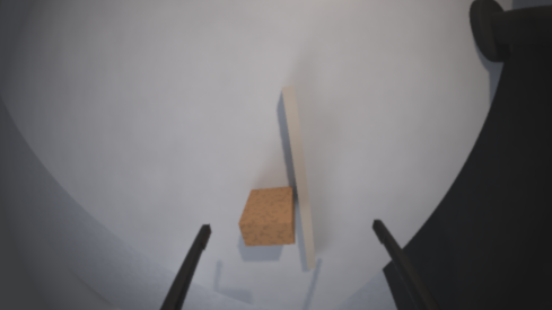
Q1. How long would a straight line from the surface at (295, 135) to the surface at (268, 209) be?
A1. roughly 71 mm

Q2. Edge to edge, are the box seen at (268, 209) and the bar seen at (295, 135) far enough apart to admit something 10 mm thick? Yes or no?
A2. no

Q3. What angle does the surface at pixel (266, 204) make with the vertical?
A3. roughly 0 degrees

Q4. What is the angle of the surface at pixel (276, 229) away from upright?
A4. roughly 89 degrees

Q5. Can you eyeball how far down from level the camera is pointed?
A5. roughly 69 degrees

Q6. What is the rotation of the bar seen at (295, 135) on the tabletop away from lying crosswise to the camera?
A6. roughly 81 degrees

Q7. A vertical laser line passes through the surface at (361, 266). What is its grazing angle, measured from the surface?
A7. roughly 90 degrees

